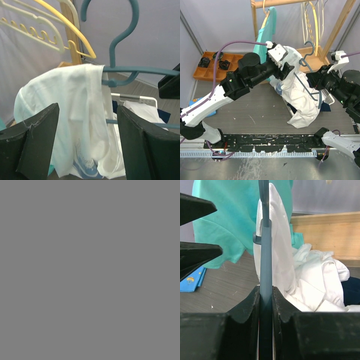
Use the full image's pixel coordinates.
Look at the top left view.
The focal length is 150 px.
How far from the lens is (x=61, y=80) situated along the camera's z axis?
0.197 metres

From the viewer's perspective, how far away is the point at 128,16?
0.618 meters

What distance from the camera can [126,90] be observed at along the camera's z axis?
721 millimetres

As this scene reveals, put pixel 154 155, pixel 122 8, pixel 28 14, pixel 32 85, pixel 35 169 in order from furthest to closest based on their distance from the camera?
pixel 122 8 → pixel 28 14 → pixel 32 85 → pixel 35 169 → pixel 154 155

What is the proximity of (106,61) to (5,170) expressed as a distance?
868 millimetres

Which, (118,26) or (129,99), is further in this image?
(118,26)

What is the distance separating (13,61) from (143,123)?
0.660 m

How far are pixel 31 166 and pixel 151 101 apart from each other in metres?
0.568

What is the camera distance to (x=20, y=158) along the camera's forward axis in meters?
0.067

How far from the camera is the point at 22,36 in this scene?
2.018 ft

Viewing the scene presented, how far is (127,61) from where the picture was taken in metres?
0.789

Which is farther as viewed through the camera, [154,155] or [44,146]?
[44,146]

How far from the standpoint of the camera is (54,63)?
0.824 metres

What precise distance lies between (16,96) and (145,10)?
678mm

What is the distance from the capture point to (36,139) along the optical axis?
8.6 cm

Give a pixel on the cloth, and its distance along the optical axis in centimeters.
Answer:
(71,108), 21.7 centimeters

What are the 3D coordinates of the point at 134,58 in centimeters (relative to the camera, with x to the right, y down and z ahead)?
(22.6, -16.1, 74.6)

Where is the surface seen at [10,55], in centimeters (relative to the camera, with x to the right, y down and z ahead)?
(-33.0, -14.3, 60.6)
